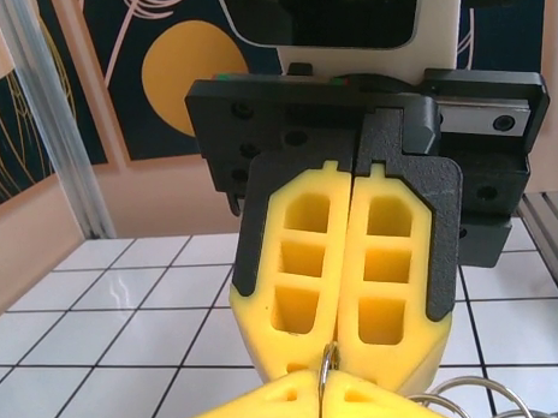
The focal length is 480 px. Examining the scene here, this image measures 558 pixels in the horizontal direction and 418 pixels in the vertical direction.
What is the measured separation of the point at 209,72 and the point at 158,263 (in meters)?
0.301

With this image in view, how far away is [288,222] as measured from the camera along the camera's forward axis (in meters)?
0.117

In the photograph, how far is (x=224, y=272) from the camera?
0.655 meters

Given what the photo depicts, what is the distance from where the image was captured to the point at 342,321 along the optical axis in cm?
10.4

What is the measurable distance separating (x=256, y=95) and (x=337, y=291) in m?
0.060

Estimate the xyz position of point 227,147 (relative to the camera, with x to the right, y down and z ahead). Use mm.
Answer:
(-15, -19, 148)

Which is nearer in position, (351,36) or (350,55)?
(351,36)

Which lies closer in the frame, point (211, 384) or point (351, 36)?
point (351, 36)

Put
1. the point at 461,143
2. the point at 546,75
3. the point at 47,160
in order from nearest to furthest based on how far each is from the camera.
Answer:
the point at 461,143, the point at 546,75, the point at 47,160

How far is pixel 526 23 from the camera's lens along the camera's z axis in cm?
61.5

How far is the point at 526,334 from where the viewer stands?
0.444 metres

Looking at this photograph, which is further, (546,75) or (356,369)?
(546,75)

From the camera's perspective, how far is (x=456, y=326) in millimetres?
473

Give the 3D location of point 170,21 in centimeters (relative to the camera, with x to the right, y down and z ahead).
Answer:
(-16.1, -28.0, 72.7)

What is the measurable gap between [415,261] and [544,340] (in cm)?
40.9

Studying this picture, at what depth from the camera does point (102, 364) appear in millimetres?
521

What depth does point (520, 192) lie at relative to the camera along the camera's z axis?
0.141 metres

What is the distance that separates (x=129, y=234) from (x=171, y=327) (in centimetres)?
38.9

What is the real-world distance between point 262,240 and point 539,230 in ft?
1.996

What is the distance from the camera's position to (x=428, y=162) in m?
0.114

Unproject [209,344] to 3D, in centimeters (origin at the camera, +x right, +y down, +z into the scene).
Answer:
(-7.5, 14.7, 51.9)

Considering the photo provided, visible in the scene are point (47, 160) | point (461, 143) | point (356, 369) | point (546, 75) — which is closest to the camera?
point (356, 369)

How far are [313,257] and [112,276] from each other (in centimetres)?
63.8
